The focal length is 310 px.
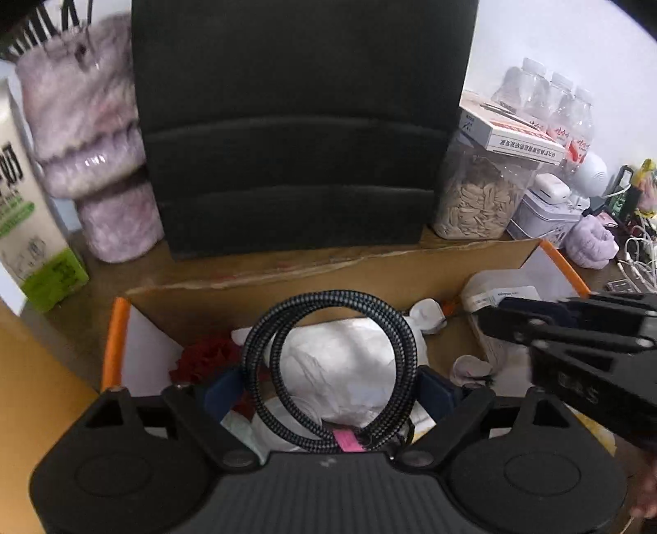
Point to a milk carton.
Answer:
(25, 230)

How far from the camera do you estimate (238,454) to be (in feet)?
0.200

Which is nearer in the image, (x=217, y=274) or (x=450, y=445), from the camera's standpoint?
(x=450, y=445)

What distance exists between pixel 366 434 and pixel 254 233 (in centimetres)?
20.8

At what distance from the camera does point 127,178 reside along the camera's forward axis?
8.50 inches

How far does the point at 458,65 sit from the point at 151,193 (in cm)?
28.9

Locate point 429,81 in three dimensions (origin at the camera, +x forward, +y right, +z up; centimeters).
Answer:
(17.6, 7.4, 15.9)

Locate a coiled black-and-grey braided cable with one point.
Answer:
(263,353)

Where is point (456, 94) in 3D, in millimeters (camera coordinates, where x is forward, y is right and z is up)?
(183, 98, 156)

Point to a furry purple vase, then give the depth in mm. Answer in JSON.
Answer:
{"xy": [90, 144], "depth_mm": 165}

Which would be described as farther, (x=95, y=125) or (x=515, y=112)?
(x=515, y=112)

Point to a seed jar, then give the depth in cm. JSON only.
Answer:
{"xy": [476, 201], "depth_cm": 27.8}

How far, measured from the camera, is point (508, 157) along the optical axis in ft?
0.742

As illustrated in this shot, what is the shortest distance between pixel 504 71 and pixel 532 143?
18.6cm

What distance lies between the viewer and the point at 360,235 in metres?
0.293

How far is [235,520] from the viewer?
0.041 meters

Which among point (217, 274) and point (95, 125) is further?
point (217, 274)

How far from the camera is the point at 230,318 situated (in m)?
0.190

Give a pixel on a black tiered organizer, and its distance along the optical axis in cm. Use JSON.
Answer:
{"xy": [296, 144], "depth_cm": 21.6}

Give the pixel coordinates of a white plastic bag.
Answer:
(341, 362)

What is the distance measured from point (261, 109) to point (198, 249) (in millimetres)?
146

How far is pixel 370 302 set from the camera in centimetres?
12.7

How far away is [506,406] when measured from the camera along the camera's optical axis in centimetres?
7.9
